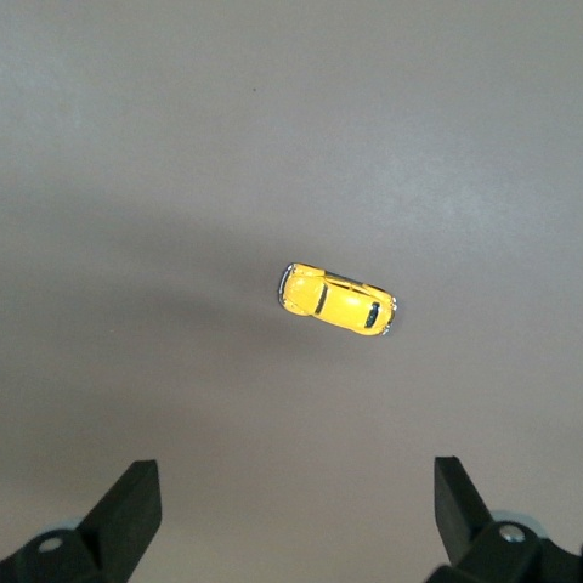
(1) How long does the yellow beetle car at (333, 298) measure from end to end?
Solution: Approx. 11.0 cm.
